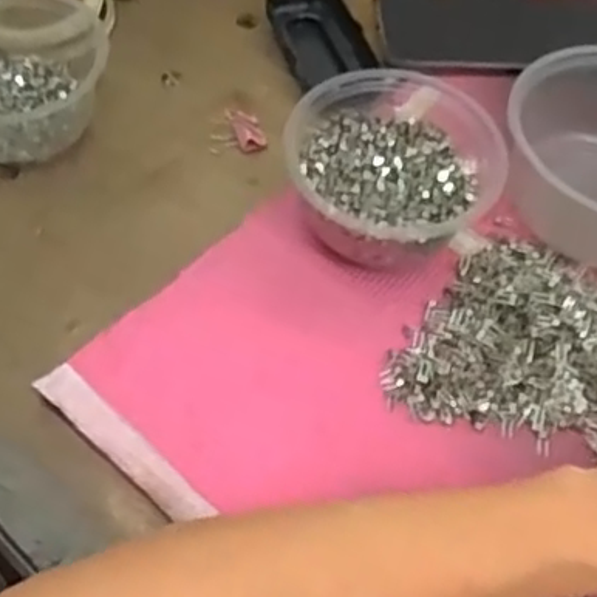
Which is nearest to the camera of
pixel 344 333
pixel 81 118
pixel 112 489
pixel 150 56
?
pixel 112 489

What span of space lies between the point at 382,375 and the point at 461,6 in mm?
314

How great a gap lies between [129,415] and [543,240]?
0.827 feet

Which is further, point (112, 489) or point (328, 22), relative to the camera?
point (328, 22)

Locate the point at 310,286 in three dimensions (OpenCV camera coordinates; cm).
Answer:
(0.6, -0.6, 47.7)

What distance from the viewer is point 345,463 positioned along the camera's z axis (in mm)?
437

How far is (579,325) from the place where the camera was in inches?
18.39

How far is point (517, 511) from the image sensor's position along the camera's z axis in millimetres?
345

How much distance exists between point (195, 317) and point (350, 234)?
93 millimetres

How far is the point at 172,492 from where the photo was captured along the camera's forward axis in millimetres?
411

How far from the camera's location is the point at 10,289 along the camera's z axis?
0.472 metres

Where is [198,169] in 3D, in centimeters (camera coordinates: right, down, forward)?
(-6.2, -8.1, 54.3)

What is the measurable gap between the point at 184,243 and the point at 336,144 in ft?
0.357

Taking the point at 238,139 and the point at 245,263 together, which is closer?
the point at 245,263

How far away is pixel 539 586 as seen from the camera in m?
0.343

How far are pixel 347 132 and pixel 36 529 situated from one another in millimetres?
270

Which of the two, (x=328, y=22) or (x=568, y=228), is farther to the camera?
(x=328, y=22)

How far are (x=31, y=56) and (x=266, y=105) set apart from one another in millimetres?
156

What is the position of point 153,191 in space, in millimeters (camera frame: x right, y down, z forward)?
(-90, -67, 538)

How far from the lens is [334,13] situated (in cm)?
59.6

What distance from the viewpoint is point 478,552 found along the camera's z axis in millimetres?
333

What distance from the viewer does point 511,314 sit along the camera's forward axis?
1.546ft

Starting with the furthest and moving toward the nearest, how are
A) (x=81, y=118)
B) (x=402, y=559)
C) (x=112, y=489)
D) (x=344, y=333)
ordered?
(x=81, y=118), (x=344, y=333), (x=112, y=489), (x=402, y=559)
